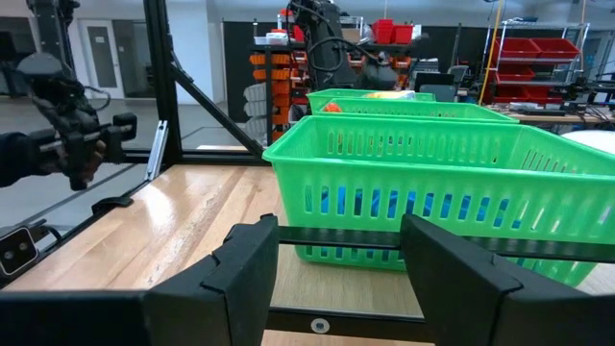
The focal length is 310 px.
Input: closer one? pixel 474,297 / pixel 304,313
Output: pixel 474,297
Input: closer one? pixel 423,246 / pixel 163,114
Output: pixel 423,246
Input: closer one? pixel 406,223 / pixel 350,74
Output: pixel 406,223
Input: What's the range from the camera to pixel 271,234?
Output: 0.090 m
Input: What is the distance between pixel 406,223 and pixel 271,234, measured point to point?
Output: 0.045 m
